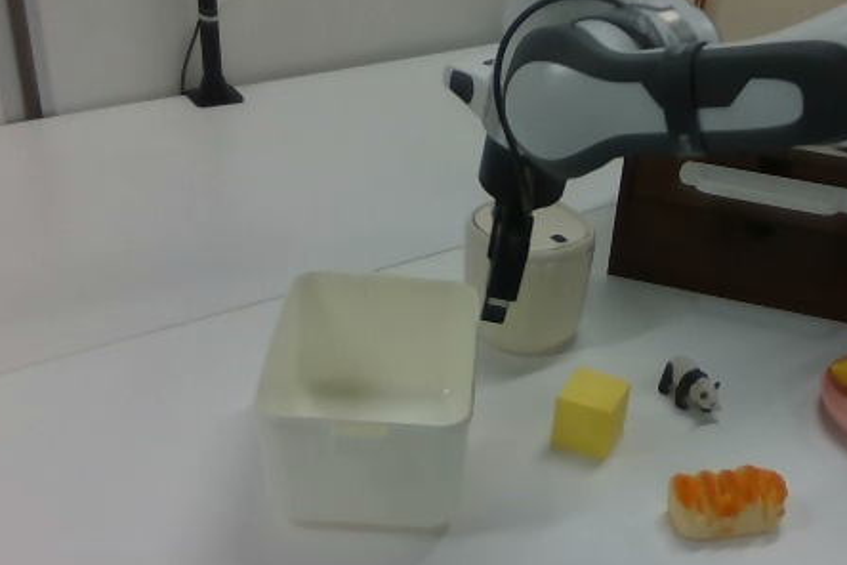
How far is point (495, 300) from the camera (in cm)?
100.0
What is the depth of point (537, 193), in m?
0.950
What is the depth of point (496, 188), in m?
0.954
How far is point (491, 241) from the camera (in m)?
0.987
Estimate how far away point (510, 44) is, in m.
0.880
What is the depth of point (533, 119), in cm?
76.7
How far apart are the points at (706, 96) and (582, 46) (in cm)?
9.5
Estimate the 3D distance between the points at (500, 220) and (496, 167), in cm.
5.5
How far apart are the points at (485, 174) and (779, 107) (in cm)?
33.2
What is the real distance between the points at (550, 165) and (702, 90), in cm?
13.0
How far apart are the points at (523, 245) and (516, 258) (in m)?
0.014
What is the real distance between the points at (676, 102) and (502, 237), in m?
0.265
